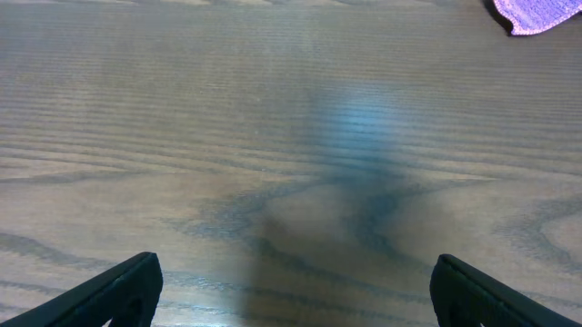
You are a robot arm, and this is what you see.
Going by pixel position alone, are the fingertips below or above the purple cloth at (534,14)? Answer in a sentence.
In the photo, the fingertips are below the purple cloth at (534,14).
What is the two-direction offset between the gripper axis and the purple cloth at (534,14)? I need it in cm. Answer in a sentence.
Aligning the claw with the purple cloth at (534,14) in the gripper frame takes 21.9 cm to the right and 7.7 cm up.
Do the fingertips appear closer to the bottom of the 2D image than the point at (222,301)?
No.
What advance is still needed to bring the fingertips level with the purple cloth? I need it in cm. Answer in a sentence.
The forward distance from the fingertips along the gripper's axis to the purple cloth is 22.8 cm.
